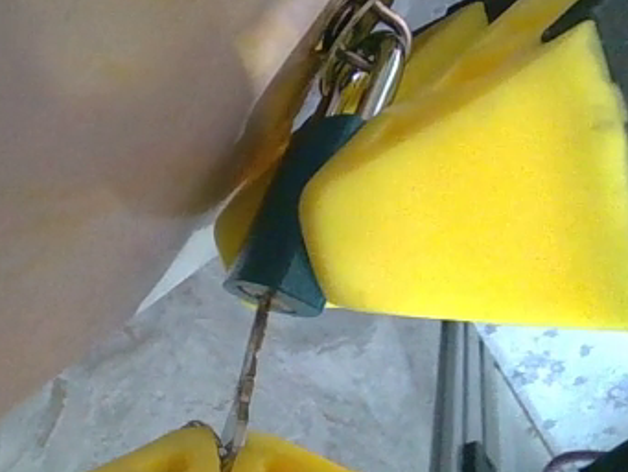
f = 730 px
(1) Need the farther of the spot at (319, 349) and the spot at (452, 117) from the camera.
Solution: the spot at (319, 349)
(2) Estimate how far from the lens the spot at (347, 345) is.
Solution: 42.8 cm
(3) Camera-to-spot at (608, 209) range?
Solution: 8.4 cm
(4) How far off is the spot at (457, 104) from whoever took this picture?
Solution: 8.5 cm
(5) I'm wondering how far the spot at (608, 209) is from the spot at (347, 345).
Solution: 35.1 cm
